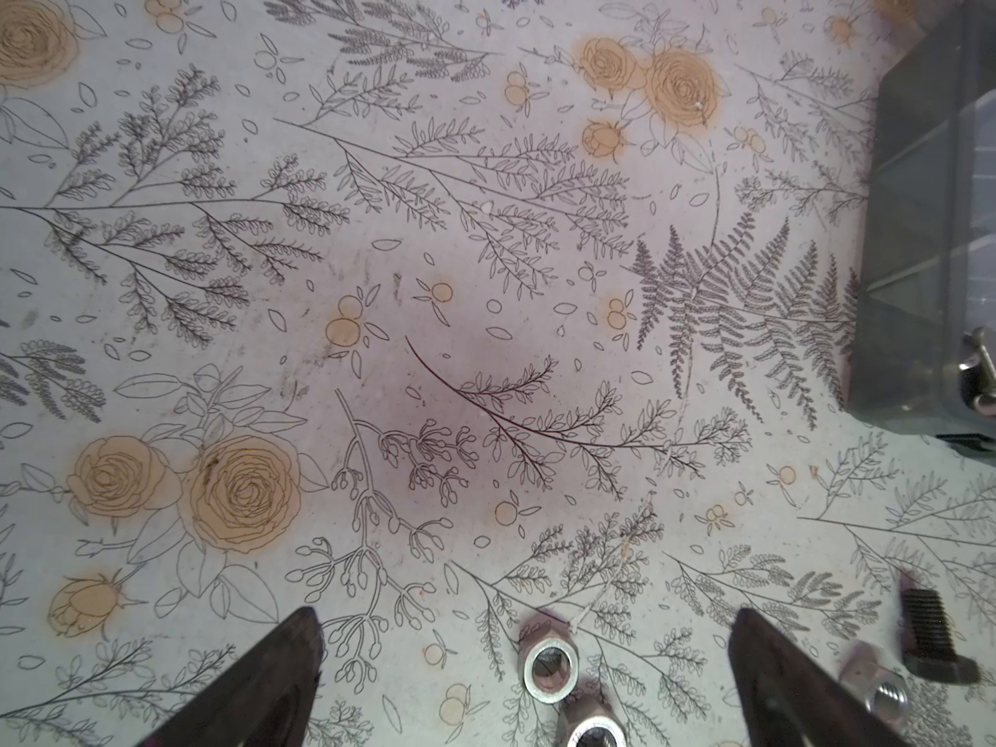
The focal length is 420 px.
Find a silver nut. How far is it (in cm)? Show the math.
Location: (546, 647)
Edges: (519, 661), (578, 661)
Apparent size = 578 - 519 = 59 px
Actual size: about 2.3 cm
Distance = focal length * actual size / apparent size = 420 * 2.3 / 59 = 16.4 cm
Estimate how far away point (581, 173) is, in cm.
19.9
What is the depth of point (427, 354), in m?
0.174
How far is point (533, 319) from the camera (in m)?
0.185
